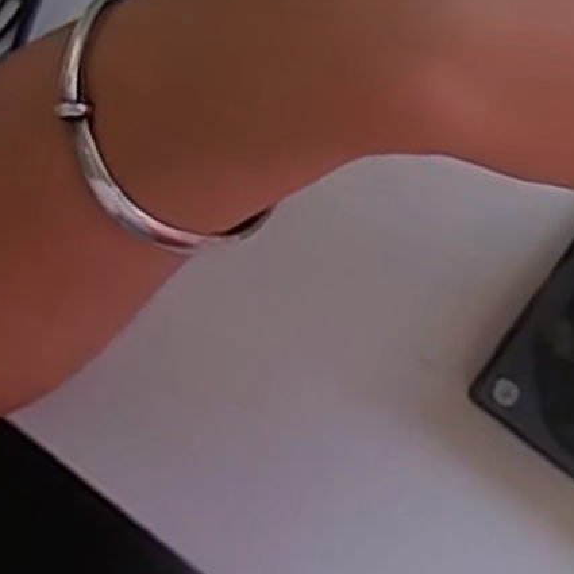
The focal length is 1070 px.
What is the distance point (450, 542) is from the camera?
0.355 meters

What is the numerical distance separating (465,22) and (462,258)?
7.35 inches

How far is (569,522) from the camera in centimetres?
36.1

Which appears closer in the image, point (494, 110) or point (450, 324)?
point (494, 110)

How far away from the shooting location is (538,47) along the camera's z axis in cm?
17.9

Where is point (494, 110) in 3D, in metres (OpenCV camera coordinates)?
(0.035, -0.030, 0.184)

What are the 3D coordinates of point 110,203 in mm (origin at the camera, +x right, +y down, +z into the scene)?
(-38, -18, 227)

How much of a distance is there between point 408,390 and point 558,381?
0.158ft

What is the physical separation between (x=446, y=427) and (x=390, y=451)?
2.0 cm

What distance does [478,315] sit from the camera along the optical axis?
36.1cm

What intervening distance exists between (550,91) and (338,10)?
3.9cm

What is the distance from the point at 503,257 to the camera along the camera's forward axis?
360mm

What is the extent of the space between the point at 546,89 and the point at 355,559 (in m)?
0.210

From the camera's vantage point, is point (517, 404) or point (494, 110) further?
point (517, 404)

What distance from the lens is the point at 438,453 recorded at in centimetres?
35.8

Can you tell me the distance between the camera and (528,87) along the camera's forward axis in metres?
0.182

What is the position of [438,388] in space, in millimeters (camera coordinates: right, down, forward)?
(49, 32, 360)

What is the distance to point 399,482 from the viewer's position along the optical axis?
1.170ft

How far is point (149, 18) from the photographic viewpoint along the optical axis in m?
0.213
